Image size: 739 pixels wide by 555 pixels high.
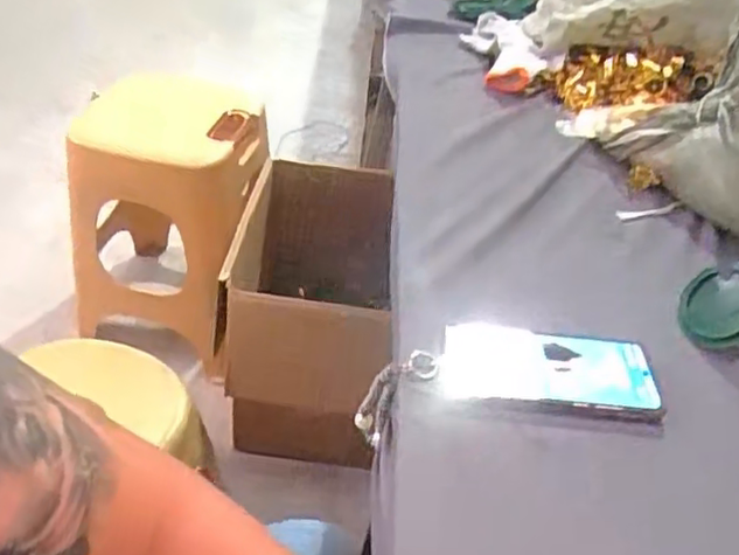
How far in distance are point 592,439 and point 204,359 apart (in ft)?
3.435

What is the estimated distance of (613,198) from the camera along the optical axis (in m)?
0.874

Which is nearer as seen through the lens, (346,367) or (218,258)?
(346,367)

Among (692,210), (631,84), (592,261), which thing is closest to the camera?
(592,261)

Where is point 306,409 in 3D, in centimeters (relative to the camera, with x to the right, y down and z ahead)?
(-10.4, 21.8, 124.7)

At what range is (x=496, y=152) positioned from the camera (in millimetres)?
971

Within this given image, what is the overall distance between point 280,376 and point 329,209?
15.01 inches

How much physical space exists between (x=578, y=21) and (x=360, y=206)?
1.683 feet

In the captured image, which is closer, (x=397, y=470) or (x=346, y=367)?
(x=397, y=470)

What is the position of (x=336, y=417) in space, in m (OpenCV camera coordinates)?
(-0.055, 0.234, 1.261)

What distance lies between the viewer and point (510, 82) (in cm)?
112.0

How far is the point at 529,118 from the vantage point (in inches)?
40.19

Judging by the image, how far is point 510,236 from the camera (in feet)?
2.597

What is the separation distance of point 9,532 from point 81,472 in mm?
32

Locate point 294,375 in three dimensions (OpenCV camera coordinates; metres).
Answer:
(-0.121, 0.159, 1.221)

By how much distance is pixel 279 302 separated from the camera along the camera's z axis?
1.159 metres

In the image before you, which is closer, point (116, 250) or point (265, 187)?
point (265, 187)

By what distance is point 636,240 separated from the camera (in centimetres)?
80.9

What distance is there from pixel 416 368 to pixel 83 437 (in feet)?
1.080

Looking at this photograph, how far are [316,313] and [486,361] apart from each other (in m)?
0.586

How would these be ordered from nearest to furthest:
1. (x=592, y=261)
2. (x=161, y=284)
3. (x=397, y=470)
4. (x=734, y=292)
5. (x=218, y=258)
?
(x=397, y=470) → (x=734, y=292) → (x=592, y=261) → (x=218, y=258) → (x=161, y=284)

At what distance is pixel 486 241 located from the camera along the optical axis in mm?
787

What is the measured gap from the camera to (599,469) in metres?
0.565
